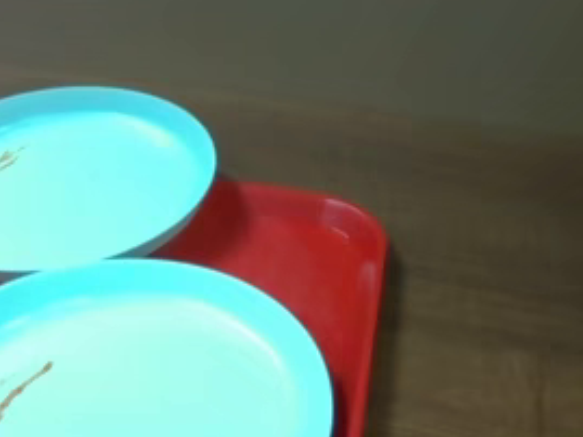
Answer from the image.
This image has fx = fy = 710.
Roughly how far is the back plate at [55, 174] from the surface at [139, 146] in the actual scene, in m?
0.058 metres
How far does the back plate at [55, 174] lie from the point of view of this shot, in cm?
45.8 centimetres
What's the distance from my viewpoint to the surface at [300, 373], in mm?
320 millimetres
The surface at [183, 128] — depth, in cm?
47.7 centimetres
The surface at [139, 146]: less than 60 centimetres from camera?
yes
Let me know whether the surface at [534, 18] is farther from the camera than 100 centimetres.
no
